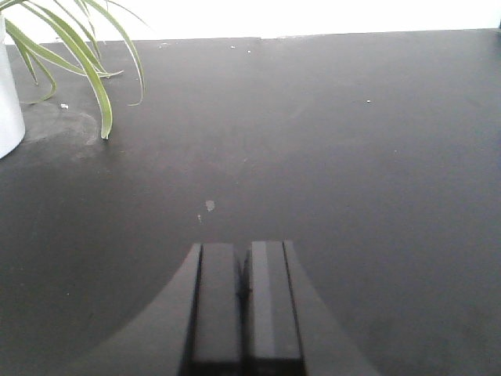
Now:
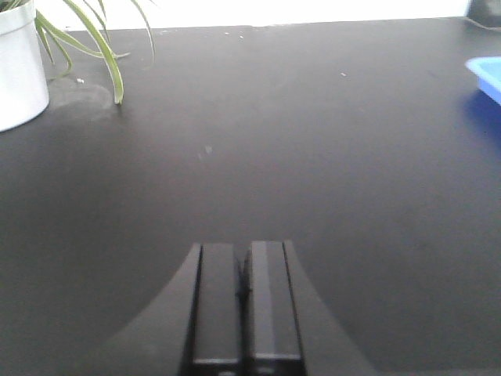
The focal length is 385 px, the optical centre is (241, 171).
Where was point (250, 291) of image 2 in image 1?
on the gripper
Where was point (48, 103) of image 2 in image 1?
[23, 137]
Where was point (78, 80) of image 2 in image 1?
[62, 105]
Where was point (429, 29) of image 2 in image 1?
[460, 43]
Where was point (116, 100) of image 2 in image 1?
[103, 134]
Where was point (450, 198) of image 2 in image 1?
out of view
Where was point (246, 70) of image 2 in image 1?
[256, 94]
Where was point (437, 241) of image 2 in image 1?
out of view
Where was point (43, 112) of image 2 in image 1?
[16, 149]
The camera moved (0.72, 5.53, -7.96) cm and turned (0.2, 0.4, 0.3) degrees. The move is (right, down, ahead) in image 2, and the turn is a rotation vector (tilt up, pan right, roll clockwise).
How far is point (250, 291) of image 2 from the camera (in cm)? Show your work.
Same point in image 1: it moves with the camera, so can't triangulate
Estimated depth ≈ 9.5 cm
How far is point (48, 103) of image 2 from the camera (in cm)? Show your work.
Same point in image 1: (23, 137)
Lens distortion: small
Corrected for the turn = (23, 137) rotated by (-0.2, -0.4, -0.3) degrees = (19, 139)
Parallax in y = 139 - 103 = 36 px
Pixels from centre = 139 - 171 = -32 px
Depth = (focal length * move down - pixels from centre * move ahead) / parallax = (385 * 5.53 - (-32) * (-7.96)) / 36 = (2129.05 - 254.72) / 36 = 1874.33 / 36 = 52.1 cm
